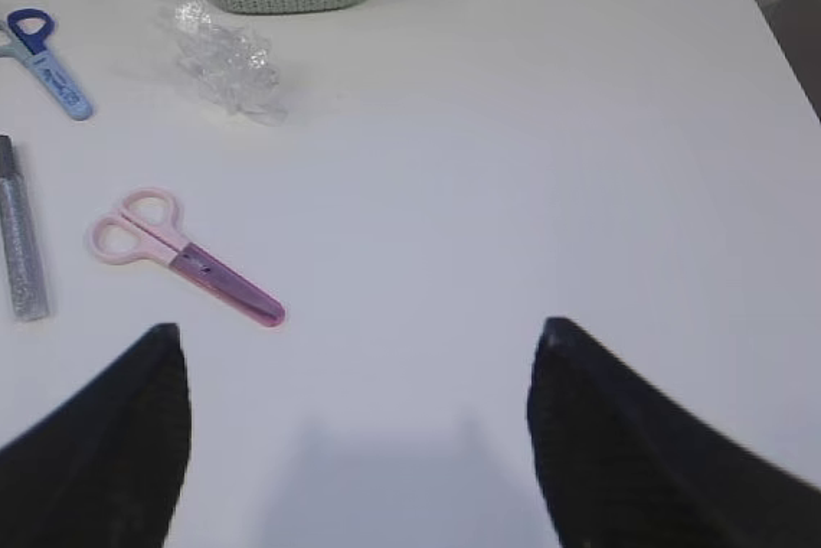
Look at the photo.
**Which direction, left or right, in the image should the pink scissors be carried to place it onto the blue scissor handle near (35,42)?
A: left
B: right**
A

**With x counting up from the image's left edge, would assigning the pink scissors's x to the blue scissor handle by mistake give an x that is too small or too large?
A: too small
B: too large**
B

